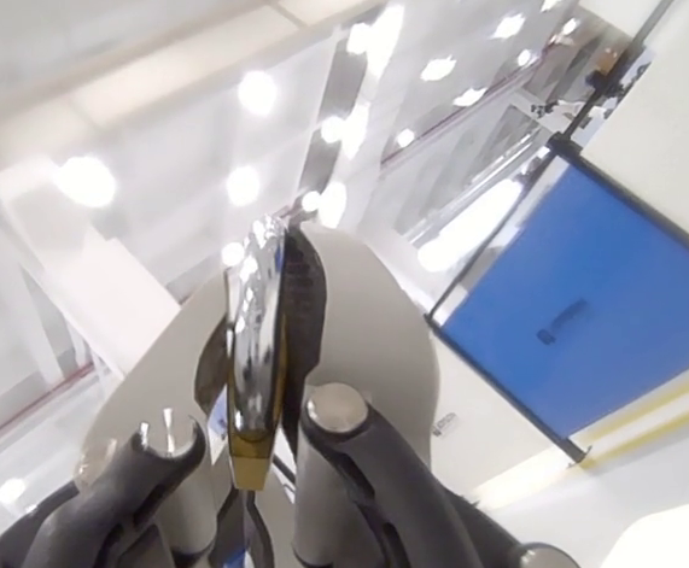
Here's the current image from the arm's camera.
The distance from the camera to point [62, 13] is 272.9 centimetres.
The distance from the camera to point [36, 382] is 448.6 centimetres.
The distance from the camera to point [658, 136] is 220.9 centimetres.
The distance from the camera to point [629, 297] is 267.8 centimetres.
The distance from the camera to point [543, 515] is 311.5 centimetres.
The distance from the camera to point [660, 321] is 265.6 centimetres.
